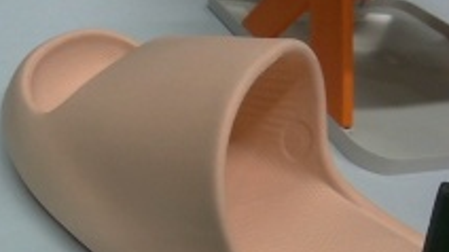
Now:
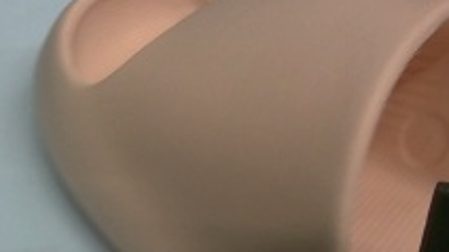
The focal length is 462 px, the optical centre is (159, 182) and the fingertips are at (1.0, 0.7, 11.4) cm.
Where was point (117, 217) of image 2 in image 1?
[77, 211]
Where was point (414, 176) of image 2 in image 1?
[292, 168]
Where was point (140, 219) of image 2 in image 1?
[94, 209]
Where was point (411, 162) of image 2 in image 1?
[290, 157]
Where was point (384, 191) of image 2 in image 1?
[275, 182]
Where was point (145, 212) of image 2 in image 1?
[97, 203]
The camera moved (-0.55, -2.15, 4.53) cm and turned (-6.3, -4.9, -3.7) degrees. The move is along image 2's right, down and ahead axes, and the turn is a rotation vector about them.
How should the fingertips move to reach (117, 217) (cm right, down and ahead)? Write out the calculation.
Same point in image 1: (77, 211)
Lens distortion: small
With the camera's turn undone = (77, 211) rotated by (6.3, 4.9, 3.7) degrees = (117, 156)
Parallax in y = 156 − 217 = -61 px
Pixels from centre = 156 − 182 = -26 px
Depth = (focal length × move down − pixels from centre × move ahead) ÷ parallax = (462 × (-2.15) − (-26) × 4.53) ÷ (-61) = (-993.3 − (-117.78)) ÷ (-61) = -875.52 ÷ (-61) = 14.4 cm
Right of the camera = (x − centre x) × depth ÷ focal length = (117 − 159) × 14.4 ÷ 462 = -1.3 cm
Down from the camera = (y − centre y) × depth ÷ focal length = (217 − 182) × 14.4 ÷ 462 = 1.1 cm
Offset = (right, down, depth) − fingertips = (-1.3, 1.1, 14.4) − (1.0, 0.7, 11.4) = (-2.3, 0.4, 3.0) cm
Between the fingers? no
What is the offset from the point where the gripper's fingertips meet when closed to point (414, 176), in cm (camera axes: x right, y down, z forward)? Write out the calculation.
Same point in image 1: (292, 168)
Lens distortion: small
With the camera's turn undone = (292, 168) rotated by (6.3, 4.9, 3.7) degrees = (340, 126)
Parallax in x = 340 − 414 = -74 px
Pixels from centre = 340 − 159 = 181 px
Depth = (focal length × move right − pixels from centre × move ahead) ÷ parallax = (462 × (-0.55) − 181 × 4.53) ÷ (-74) = (-254.1 − 819.93) ÷ (-74) = -1074.03 ÷ (-74) = 14.5 cm
Right of the camera = (x − centre x) × depth ÷ focal length = (414 − 159) × 14.5 ÷ 462 = 8.0 cm
Down from the camera = (y − centre y) × depth ÷ focal length = (176 − 182) × 14.5 ÷ 462 = -0.2 cm
Offset = (right, down, depth) − fingertips = (8.0, -0.2, 14.5) − (1.0, 0.7, 11.4) = (7.0, -0.9, 3.1) cm
Between the fingers? no
